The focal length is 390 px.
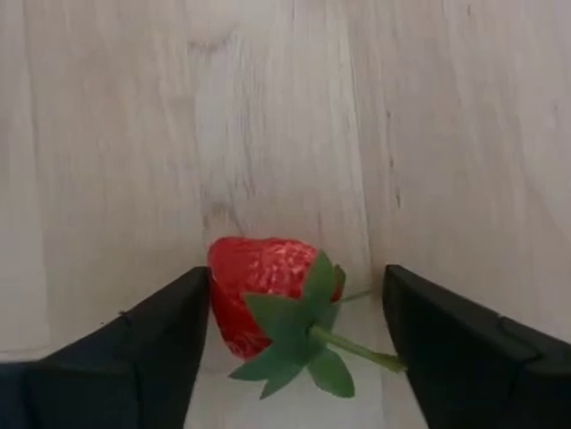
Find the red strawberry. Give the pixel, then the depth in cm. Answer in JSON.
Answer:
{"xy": [264, 287], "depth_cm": 8.5}

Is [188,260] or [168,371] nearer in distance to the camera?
[168,371]

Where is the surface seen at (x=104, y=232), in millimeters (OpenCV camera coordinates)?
(-52, 5, 105)

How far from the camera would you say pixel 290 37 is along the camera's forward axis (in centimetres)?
11.1

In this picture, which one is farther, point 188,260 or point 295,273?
point 188,260

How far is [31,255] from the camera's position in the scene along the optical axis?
0.10 meters

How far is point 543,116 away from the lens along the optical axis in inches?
4.58

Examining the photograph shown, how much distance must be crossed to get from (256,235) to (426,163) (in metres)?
0.05

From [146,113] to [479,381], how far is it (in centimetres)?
10.0

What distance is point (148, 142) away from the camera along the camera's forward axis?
10.7cm

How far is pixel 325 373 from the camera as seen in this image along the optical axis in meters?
0.09

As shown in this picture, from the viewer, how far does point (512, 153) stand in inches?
4.55

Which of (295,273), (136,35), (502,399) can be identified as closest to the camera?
(502,399)

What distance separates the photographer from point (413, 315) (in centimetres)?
8.8

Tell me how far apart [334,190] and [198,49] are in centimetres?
5.6

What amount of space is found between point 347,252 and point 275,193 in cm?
2.7

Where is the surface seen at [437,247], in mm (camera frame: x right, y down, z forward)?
(43, 9, 114)

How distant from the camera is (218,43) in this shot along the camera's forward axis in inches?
4.29
